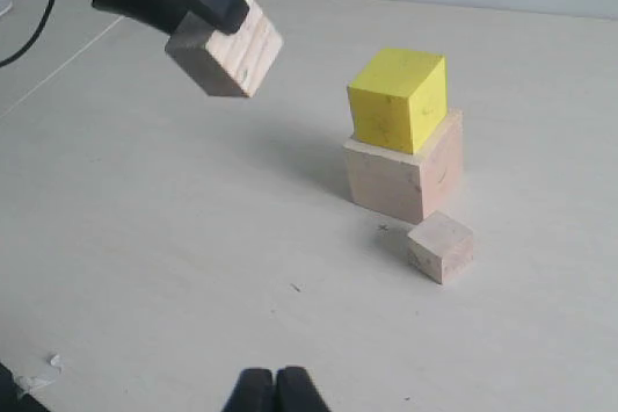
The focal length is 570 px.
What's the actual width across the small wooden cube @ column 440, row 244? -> 53 millimeters
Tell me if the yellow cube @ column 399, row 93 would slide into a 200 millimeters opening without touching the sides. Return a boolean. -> True
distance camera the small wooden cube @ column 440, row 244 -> 483 millimeters
